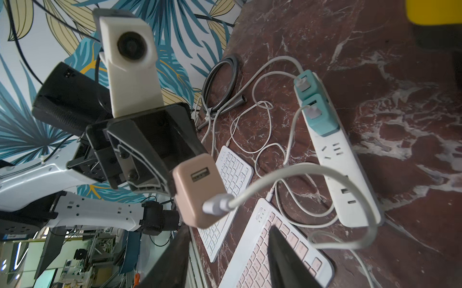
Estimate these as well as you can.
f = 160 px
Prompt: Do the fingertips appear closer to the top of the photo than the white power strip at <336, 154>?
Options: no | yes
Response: no

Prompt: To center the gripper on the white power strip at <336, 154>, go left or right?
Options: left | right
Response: right

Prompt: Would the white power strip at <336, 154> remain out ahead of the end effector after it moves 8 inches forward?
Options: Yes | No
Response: No

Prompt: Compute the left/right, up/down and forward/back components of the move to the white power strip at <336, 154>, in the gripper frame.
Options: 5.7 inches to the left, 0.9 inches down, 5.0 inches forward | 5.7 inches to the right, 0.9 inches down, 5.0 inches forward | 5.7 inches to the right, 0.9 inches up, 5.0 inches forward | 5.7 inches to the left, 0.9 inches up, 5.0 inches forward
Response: 5.7 inches to the right, 0.9 inches down, 5.0 inches forward

